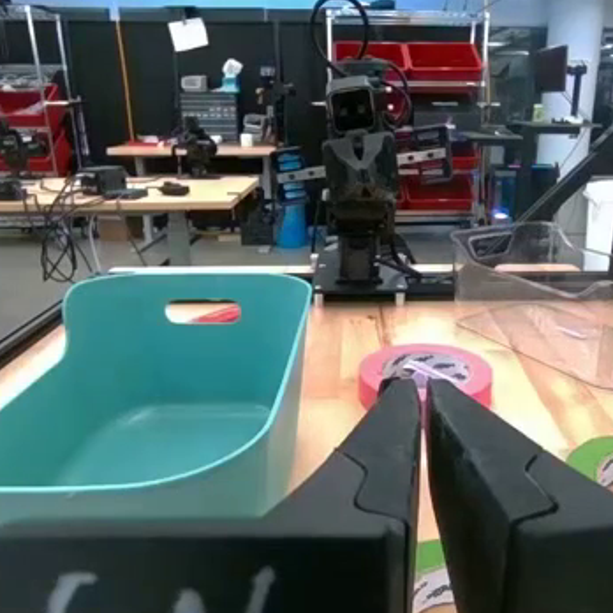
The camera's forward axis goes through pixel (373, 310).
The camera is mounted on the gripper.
hey, could you tell me where the green tape roll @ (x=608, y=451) is compared to the gripper's fingertips? i'd like x, y, z in cm, with the camera's axes being x right, y down, z forward.
(15.2, 7.8, 28.0)
